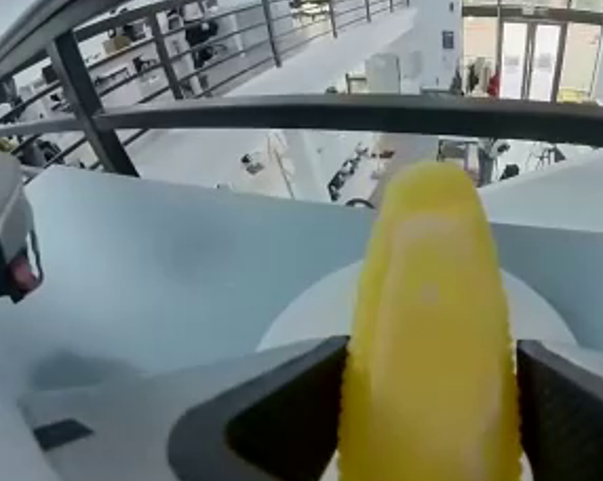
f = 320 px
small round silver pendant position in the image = Small round silver pendant not visible.
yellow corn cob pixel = (429, 306)
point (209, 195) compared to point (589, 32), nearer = Point (209, 195).
